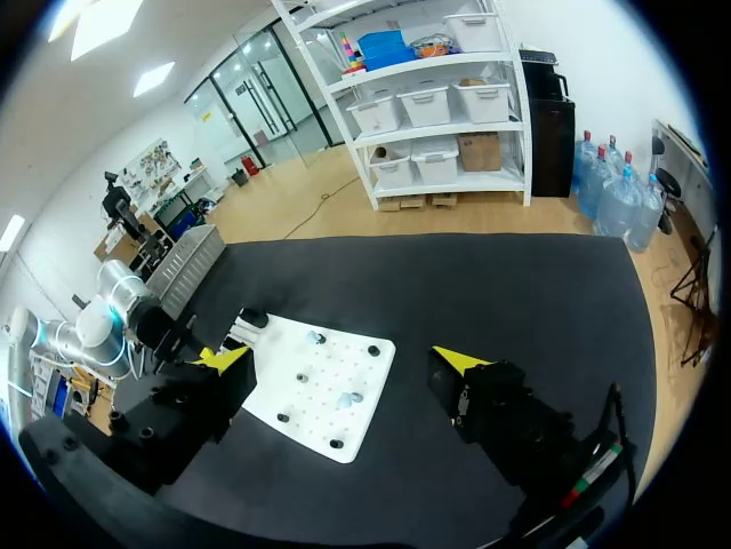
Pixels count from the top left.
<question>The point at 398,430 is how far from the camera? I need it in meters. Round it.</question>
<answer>about 0.21 m</answer>
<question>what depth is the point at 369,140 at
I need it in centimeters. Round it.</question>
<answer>about 137 cm</answer>
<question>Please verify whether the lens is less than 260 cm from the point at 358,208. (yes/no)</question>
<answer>yes</answer>
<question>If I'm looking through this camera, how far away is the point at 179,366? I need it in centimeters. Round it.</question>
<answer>about 6 cm</answer>
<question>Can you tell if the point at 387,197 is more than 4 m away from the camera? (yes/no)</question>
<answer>no</answer>
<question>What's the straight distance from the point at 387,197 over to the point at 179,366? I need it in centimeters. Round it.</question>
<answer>about 187 cm</answer>
